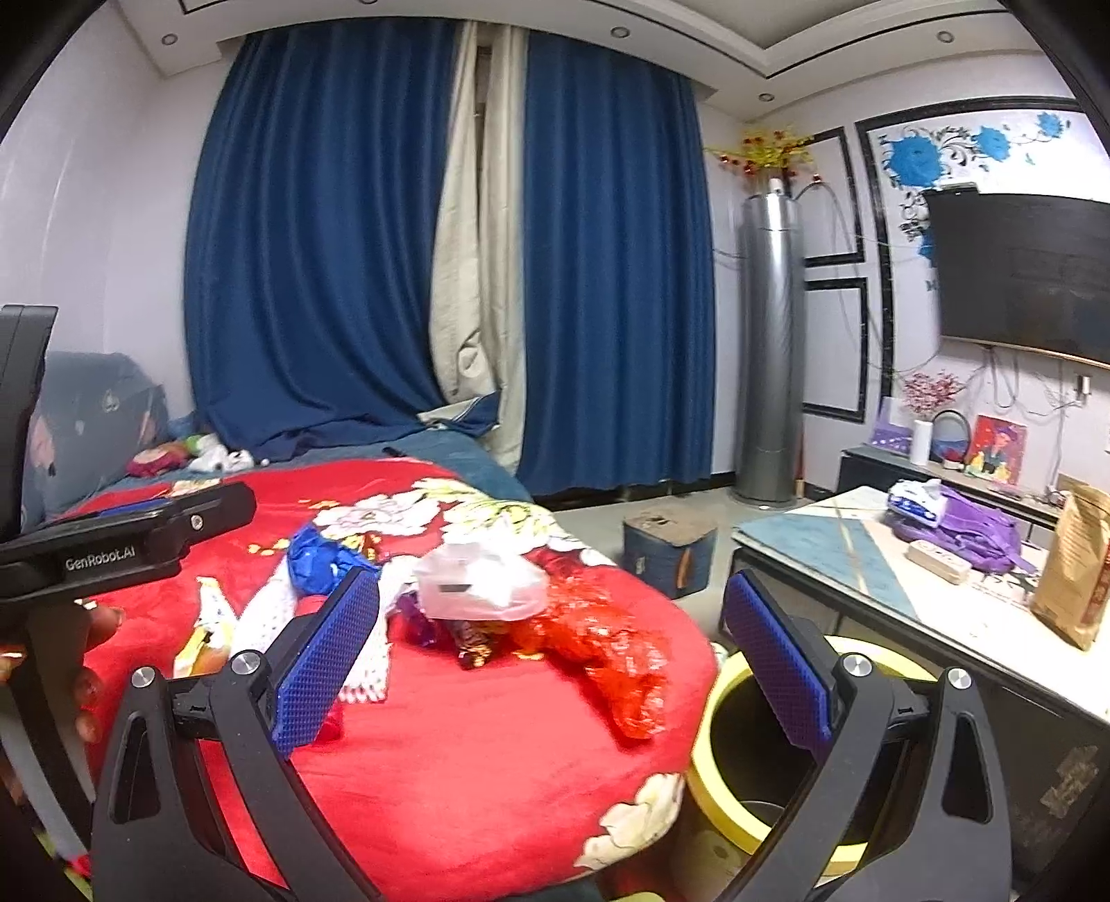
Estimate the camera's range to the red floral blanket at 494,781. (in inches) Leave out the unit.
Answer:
6.9
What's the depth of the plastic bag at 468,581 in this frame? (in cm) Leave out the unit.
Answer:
24.4
